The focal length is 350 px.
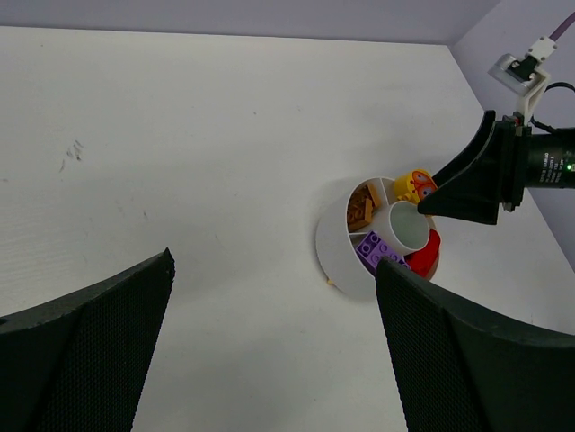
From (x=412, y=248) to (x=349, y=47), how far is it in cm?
45.6

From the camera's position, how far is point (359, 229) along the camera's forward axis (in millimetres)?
447

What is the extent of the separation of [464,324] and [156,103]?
0.468 metres

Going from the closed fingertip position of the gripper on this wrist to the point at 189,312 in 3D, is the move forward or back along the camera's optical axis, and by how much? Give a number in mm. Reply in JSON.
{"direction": "forward", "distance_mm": 236}

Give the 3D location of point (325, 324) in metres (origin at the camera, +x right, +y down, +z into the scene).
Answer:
(0.051, 0.136, 0.452)

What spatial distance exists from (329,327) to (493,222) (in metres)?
0.228

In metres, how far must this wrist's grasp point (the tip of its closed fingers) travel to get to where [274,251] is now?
0.309

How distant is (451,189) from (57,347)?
37.5 cm

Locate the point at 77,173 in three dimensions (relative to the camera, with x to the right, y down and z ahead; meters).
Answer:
(-0.231, -0.050, 0.386)

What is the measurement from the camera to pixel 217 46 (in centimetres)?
53.8

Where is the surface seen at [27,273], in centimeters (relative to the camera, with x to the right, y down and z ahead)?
(-24.9, 5.3, 33.4)

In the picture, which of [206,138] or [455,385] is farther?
[206,138]

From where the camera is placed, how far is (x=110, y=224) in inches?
15.03

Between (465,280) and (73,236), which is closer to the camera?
(73,236)

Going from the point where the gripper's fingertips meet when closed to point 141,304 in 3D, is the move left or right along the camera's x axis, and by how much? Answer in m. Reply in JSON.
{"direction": "left", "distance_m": 0.043}

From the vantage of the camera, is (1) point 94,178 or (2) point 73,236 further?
(1) point 94,178

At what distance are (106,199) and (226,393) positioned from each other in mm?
249

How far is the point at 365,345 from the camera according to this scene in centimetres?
46.7

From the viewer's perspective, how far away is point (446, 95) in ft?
2.554

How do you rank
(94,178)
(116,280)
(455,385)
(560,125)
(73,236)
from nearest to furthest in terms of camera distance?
(455,385) → (116,280) → (73,236) → (94,178) → (560,125)

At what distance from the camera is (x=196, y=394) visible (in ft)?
1.181

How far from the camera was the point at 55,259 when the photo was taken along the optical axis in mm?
348

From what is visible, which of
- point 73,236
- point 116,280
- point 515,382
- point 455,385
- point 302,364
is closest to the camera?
point 515,382

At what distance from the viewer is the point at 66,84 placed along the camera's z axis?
41.5 cm

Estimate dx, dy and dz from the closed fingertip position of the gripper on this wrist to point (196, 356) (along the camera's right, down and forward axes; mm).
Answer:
(-90, 130, 223)

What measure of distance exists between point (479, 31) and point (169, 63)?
749 millimetres

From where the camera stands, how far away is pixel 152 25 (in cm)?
48.7
